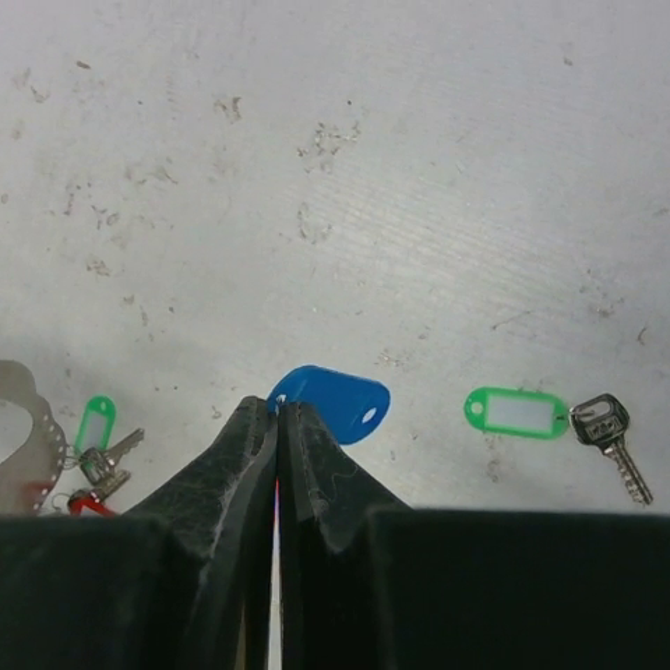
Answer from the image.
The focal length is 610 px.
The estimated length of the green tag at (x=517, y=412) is 4.8 cm.
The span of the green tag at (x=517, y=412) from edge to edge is 2.2 cm.
